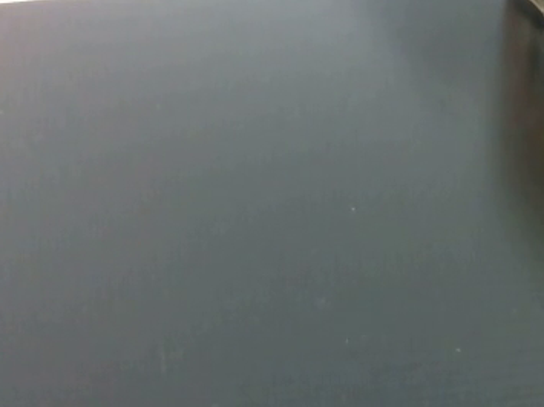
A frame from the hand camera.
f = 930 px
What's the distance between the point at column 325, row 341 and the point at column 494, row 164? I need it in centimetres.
12.9 centimetres
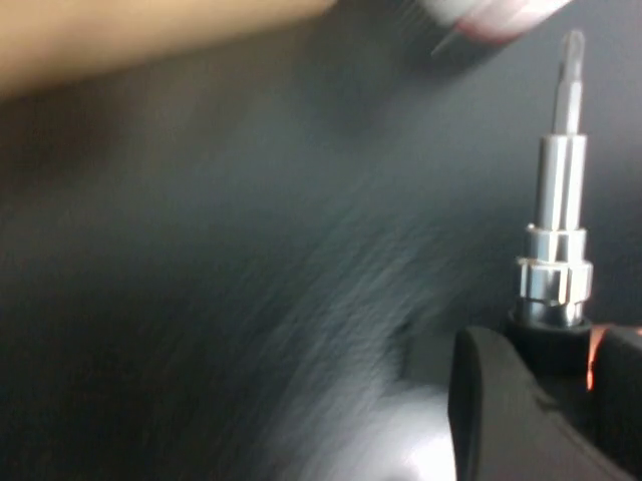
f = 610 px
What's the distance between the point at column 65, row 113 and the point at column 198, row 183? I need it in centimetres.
4.9 centimetres
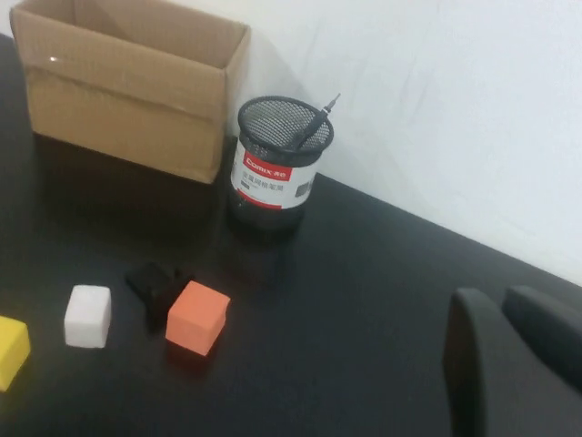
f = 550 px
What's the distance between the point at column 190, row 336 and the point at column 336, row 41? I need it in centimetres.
33.9 centimetres
